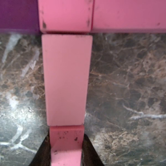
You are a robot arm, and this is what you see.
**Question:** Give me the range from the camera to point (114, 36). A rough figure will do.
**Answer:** approximately 7 cm

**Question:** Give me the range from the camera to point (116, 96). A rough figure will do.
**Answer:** approximately 9 cm

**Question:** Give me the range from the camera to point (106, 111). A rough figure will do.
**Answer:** approximately 10 cm

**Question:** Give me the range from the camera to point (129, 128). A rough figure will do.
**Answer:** approximately 11 cm

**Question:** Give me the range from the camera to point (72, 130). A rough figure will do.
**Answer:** approximately 7 cm

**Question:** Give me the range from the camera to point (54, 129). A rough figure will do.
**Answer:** approximately 7 cm

